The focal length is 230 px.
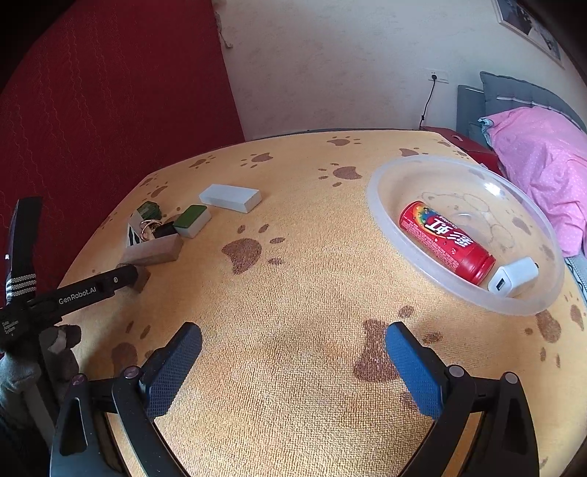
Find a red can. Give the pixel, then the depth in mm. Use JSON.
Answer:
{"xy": [446, 242], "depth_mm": 146}

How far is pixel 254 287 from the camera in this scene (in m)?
0.180

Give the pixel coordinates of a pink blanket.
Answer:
(539, 161)

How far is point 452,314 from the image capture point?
13.2 centimetres

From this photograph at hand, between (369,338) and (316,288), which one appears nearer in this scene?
(369,338)

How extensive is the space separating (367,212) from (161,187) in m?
0.407

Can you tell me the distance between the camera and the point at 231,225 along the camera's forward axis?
24.4cm

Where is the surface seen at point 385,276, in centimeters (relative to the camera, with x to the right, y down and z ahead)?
(7.0, 1.4, 16.6)

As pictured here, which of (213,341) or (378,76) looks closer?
(213,341)

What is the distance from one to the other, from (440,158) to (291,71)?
1.387m

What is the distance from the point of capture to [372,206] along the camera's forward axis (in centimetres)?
17.6

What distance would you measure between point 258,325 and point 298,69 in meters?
1.556

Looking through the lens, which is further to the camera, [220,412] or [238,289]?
[238,289]

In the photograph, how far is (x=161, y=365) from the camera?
7.0cm

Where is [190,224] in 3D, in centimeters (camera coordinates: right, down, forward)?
(-11.8, -3.9, 23.4)

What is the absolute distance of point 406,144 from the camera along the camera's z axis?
1.160ft

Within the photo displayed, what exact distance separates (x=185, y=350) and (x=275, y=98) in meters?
1.592

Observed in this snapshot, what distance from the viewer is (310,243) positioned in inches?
8.06

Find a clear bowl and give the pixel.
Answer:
(389, 220)

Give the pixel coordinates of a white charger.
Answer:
[514, 281]

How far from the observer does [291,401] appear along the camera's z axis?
0.115 metres
